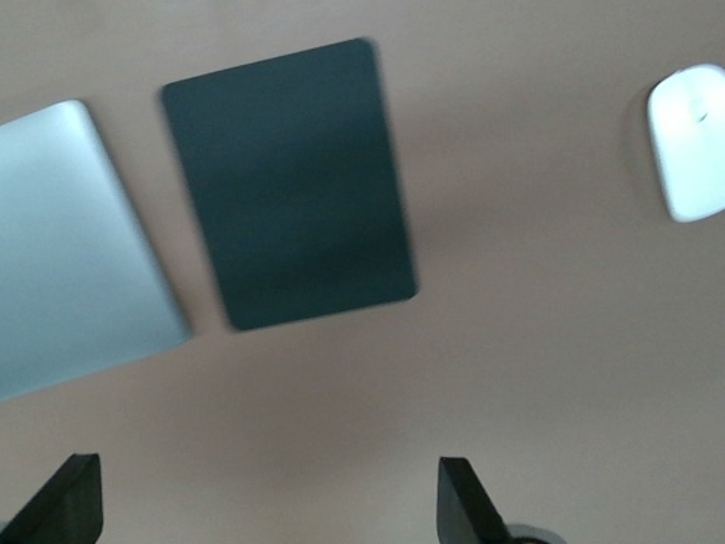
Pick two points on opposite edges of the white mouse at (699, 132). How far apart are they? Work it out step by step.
True size ≈ 11.0 cm
Opposite edges: (685, 69), (717, 212)
Size in the image = √((717 − 685)² + (212 − 69)²) = 147 px
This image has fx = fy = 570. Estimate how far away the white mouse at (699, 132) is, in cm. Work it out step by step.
Distance from the camera = focal length × true size ÷ size in the image = 570 × 11.0 ÷ 147 = 42.7 cm
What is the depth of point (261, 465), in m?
0.54
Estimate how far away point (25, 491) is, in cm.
55.0
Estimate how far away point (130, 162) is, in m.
0.44
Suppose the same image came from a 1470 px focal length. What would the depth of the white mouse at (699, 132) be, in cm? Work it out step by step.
Distance from the camera = focal length × true size ÷ size in the image = 1470 × 11.0 ÷ 147 = 110.0 cm
